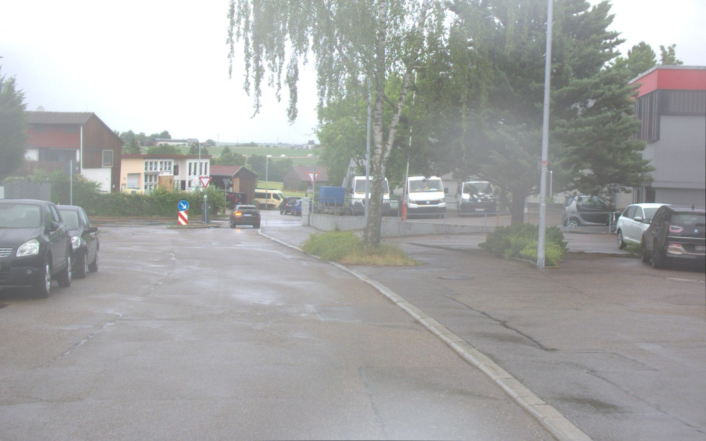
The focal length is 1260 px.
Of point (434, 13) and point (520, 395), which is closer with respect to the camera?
point (520, 395)

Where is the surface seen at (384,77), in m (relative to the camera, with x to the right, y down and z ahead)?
(0.82, -3.40, 31.04)

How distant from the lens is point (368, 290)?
23.3 metres

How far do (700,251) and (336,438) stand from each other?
2327 cm

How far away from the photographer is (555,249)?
92.3 feet

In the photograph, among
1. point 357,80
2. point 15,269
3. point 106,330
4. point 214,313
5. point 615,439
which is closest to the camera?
point 615,439

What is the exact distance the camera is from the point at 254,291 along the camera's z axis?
22.3 meters

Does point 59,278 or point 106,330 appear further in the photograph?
point 59,278

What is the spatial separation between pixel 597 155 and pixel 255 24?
9615mm

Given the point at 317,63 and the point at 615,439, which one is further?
the point at 317,63

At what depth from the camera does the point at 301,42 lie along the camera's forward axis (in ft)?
105

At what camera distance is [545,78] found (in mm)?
32669

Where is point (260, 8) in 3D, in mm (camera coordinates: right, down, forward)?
(-2180, -4990, 30496)

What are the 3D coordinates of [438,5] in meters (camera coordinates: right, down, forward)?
(2.27, -5.39, 32.46)

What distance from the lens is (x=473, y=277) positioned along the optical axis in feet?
87.5

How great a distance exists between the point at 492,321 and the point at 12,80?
48013mm

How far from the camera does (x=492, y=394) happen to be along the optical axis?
33.8 ft

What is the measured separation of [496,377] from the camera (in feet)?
36.3

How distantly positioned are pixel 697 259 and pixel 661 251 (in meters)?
2.60

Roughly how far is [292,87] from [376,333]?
63.1 feet

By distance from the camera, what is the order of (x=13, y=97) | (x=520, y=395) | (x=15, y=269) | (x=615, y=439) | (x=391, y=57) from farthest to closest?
1. (x=13, y=97)
2. (x=391, y=57)
3. (x=15, y=269)
4. (x=520, y=395)
5. (x=615, y=439)

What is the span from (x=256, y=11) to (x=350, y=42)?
3717 mm

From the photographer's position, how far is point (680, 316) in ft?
58.3
